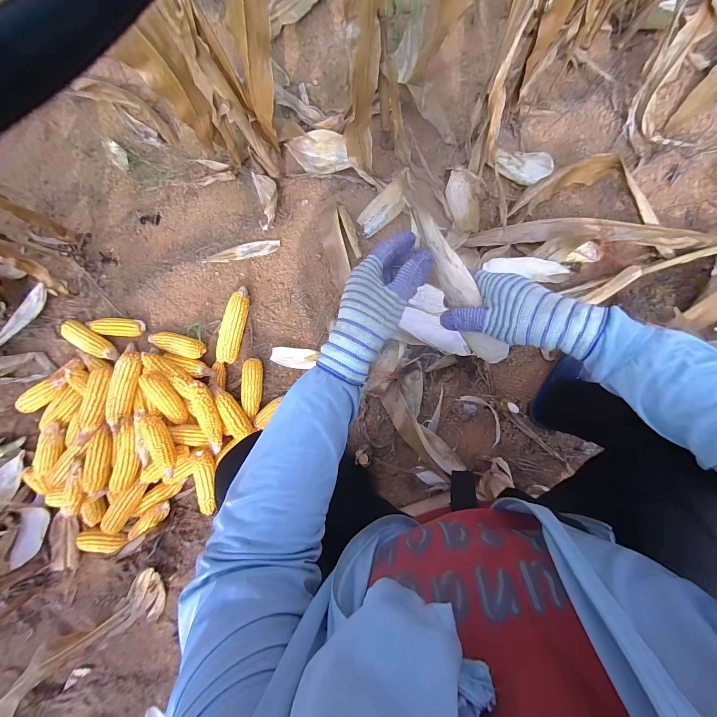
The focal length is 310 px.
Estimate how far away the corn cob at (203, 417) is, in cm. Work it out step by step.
Endpoints: (192, 381), (219, 452)
Real size ≈ 18.4 cm
Apparent size = √((219 − 192)² + (452 − 381)²) = 76 px
Depth = focal length × real size / apparent size = 310 × 18.4 / 76 = 75.1 cm
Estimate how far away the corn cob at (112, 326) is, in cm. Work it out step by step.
Endpoints: (86, 325), (146, 328)
Real size ≈ 15.8 cm
Apparent size = √((146 − 86)² + (328 − 325)²) = 60 px
Depth = focal length × real size / apparent size = 310 × 15.8 / 60 = 81.6 cm
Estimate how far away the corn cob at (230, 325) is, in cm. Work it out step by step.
Endpoints: (242, 286), (223, 364)
Real size ≈ 20.9 cm
Apparent size = √((242 − 223)² + (364 − 286)²) = 80 px
Depth = focal length × real size / apparent size = 310 × 20.9 / 80 = 81.0 cm
